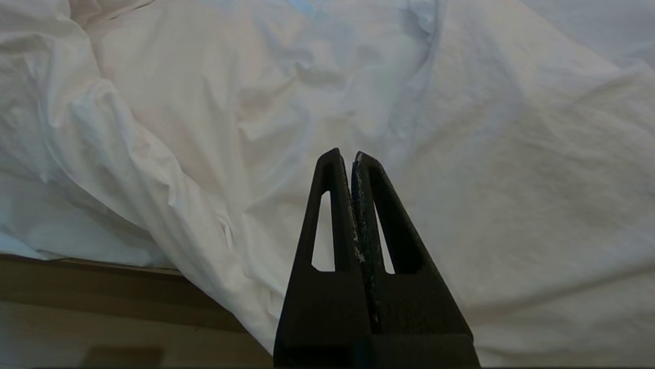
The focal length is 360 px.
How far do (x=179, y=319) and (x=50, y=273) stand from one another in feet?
0.883

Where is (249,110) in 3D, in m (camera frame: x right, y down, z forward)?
(-0.082, -0.077, 0.379)

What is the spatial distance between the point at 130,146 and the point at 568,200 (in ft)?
1.213

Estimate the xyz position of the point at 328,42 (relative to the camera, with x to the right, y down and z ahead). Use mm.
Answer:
(1, -166, 423)

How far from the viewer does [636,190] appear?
0.283 metres

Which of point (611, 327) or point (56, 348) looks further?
point (56, 348)

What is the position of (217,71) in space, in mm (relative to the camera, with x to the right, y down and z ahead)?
(-121, -124, 397)

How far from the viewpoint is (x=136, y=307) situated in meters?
0.773

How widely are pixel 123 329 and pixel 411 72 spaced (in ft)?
2.618

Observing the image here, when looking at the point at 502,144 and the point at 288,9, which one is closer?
the point at 502,144

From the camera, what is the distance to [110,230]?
1.654ft

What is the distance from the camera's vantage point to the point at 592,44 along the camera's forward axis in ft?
1.070

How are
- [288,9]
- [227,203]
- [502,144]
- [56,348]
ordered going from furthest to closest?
[56,348] → [288,9] → [227,203] → [502,144]

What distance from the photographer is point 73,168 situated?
325 mm

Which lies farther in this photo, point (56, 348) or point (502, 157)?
point (56, 348)

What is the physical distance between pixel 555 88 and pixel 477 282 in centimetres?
16.0

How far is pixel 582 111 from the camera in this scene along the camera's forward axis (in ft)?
0.884

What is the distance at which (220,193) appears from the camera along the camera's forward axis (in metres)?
0.376

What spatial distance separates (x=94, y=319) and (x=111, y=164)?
66.3 centimetres

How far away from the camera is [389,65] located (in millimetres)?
378

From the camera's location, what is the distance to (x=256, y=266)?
353 mm

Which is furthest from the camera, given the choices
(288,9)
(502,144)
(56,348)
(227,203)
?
(56,348)

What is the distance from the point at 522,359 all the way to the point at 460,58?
0.882 feet
